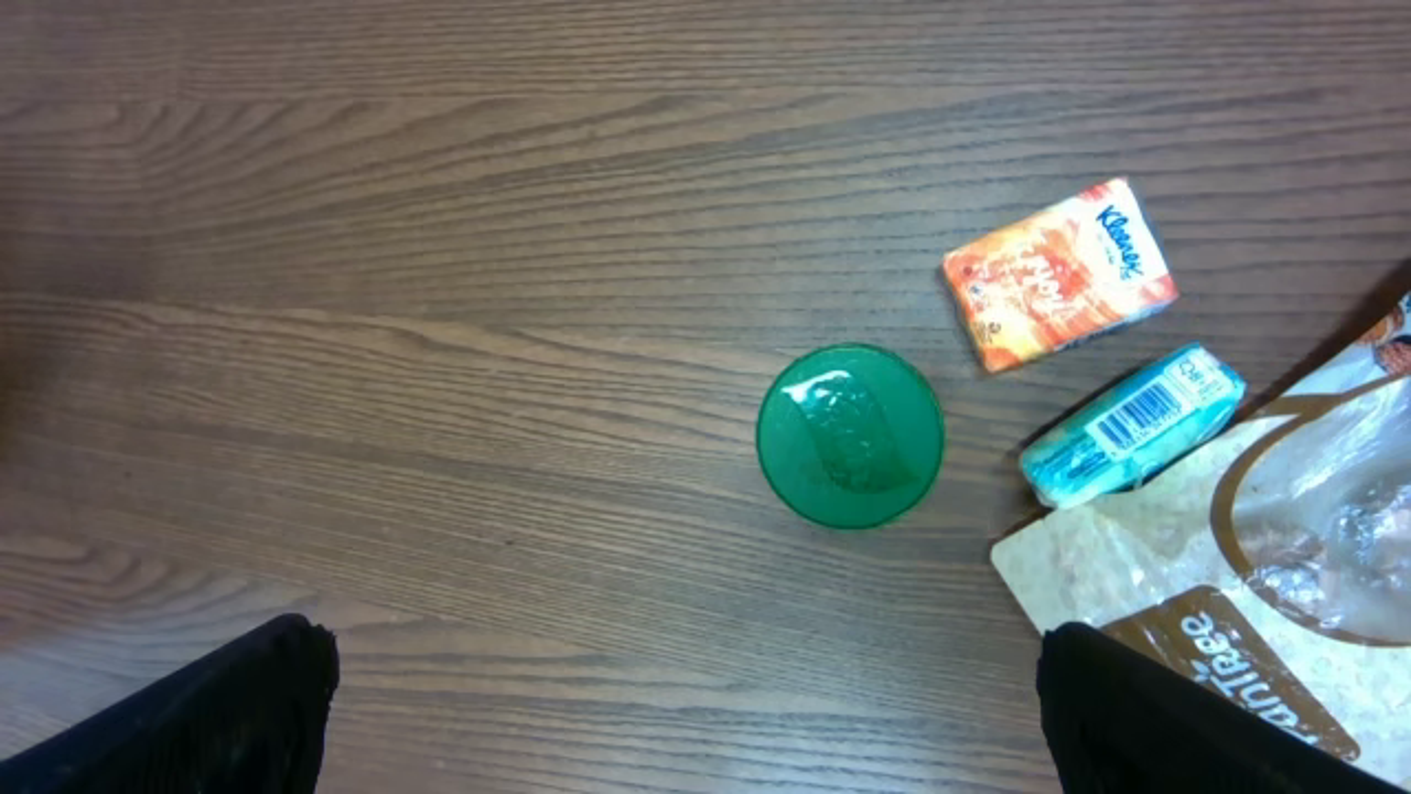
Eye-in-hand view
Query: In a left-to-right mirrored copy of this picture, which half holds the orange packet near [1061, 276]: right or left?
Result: left
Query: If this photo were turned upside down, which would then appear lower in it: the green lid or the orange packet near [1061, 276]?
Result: the orange packet
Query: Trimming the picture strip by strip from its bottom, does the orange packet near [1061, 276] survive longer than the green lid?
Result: yes
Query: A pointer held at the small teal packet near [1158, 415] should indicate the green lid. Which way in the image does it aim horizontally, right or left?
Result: left
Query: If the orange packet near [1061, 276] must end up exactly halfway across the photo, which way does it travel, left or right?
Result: left
